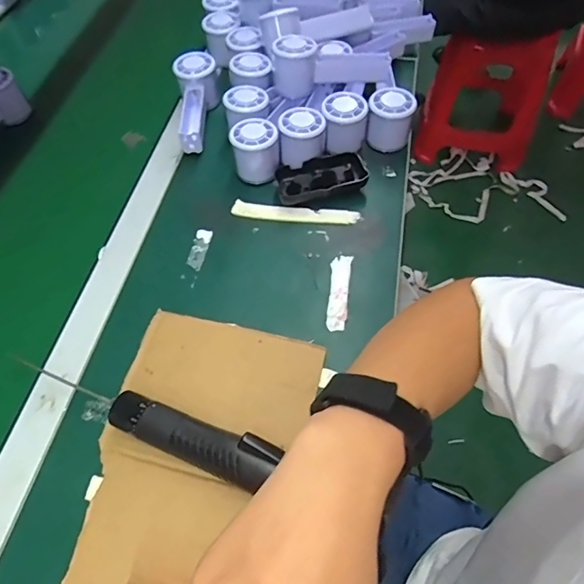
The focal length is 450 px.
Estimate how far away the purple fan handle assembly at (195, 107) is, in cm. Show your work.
Edges: (189, 51), (200, 153)
Actual size ≈ 13.9 cm
Apparent size = sqrt((200 - 189)^2 + (153 - 51)^2) = 103 px
Depth = focal length * actual size / apparent size = 450 * 13.9 / 103 = 60.7 cm
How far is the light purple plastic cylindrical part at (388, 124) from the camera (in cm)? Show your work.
Edges: (392, 87), (392, 152)
Actual size ≈ 8.5 cm
Apparent size = 152 - 87 = 65 px
Depth = focal length * actual size / apparent size = 450 * 8.5 / 65 = 58.8 cm
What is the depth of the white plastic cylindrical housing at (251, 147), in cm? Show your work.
Edges: (254, 117), (254, 185)
Actual size ≈ 8.3 cm
Apparent size = 185 - 117 = 68 px
Depth = focal length * actual size / apparent size = 450 * 8.3 / 68 = 54.9 cm
